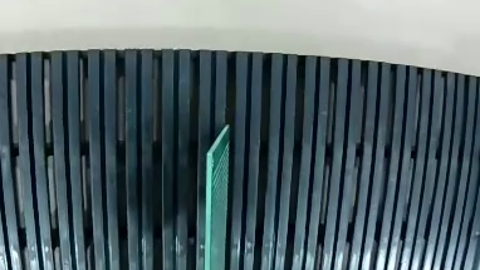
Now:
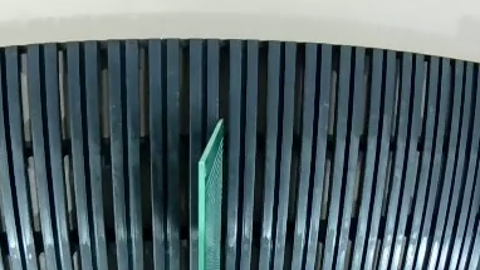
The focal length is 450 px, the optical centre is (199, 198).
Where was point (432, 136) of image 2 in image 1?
[425, 143]
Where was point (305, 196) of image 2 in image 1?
[305, 199]
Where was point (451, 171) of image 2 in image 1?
[444, 178]
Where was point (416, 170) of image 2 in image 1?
[410, 176]
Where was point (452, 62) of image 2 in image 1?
[444, 74]
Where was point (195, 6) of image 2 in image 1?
[205, 22]
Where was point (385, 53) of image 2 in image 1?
[380, 65]
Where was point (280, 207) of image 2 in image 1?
[282, 210]
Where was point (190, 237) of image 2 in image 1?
[197, 235]
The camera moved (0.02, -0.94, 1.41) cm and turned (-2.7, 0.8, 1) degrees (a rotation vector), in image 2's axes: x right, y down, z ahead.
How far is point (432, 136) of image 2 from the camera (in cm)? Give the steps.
Same point in image 1: (425, 143)
Lens distortion: too large to triangulate
Depth by eye ~ 19.3 cm
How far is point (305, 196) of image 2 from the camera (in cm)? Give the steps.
Same point in image 1: (305, 199)
Lens distortion: small
Corrected for the turn = (305, 199) rotated by (2.7, -0.8, -1) degrees = (298, 176)
Disparity in y = 176 - 196 = -20 px
Pixels from centre = 176 - 198 = -22 px
Depth = (focal length * move down - pixels from centre * move ahead) / disparity = (450 * (-0.94) - (-22) * 1.41) / (-20) = (-423 - (-31.02)) / (-20) = -391.98 / (-20) = 19.6 cm
